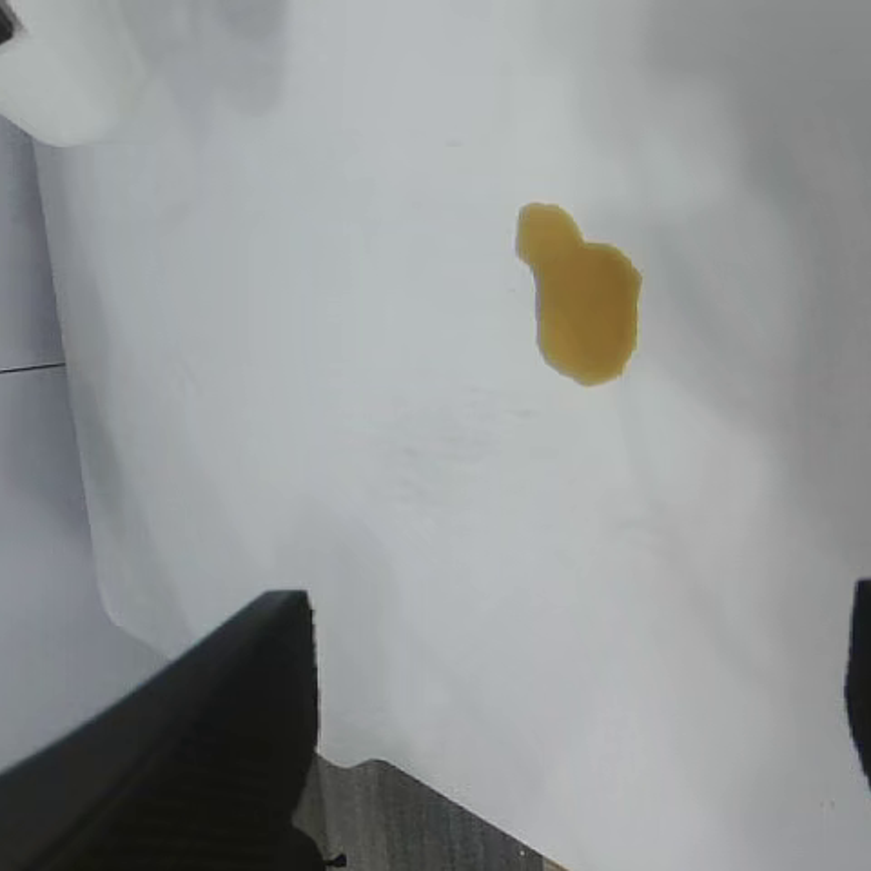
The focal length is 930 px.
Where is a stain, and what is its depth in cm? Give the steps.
Pixel: (585, 280)
Edges: (567, 213), (606, 380)
Apparent size = √((606 - 567)² + (380 - 213)²) = 171 px
Actual size ≈ 6.7 cm
Distance from the camera = focal length · actual size / apparent size = 930 · 6.7 / 171 = 36.4 cm
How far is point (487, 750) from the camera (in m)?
0.438
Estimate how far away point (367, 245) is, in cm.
44.7
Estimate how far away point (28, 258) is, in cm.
76.0
